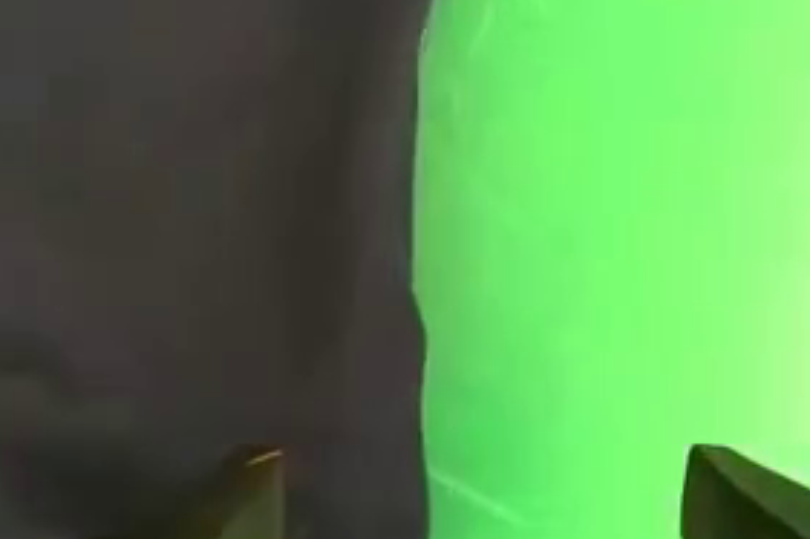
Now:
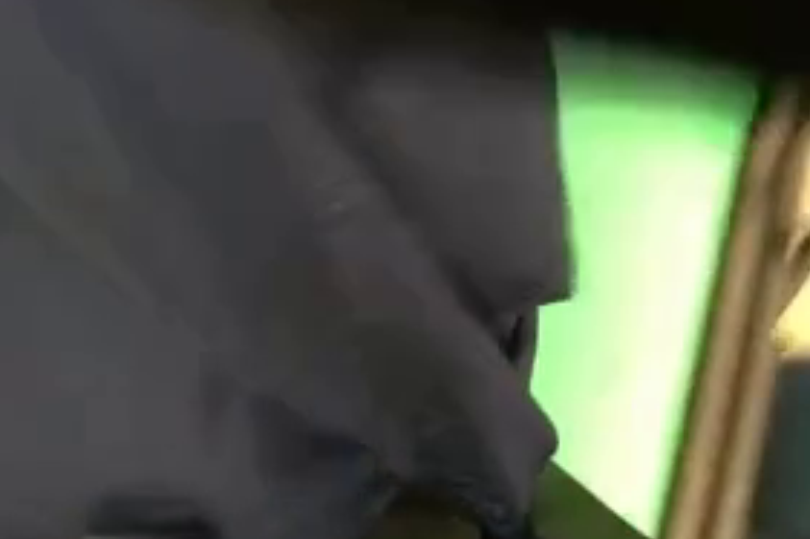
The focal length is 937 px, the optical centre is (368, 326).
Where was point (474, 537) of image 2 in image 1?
on the gripper
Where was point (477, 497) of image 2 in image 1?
on the gripper
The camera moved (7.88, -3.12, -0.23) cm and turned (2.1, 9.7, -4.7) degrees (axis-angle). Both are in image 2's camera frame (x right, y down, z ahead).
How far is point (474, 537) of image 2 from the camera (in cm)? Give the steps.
Match in image 1: it moves with the camera, so can't triangulate
Depth by eye ≈ 8.0 cm
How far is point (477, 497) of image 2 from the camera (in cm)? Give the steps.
Match in image 1: it moves with the camera, so can't triangulate
Depth by eye ≈ 8.9 cm
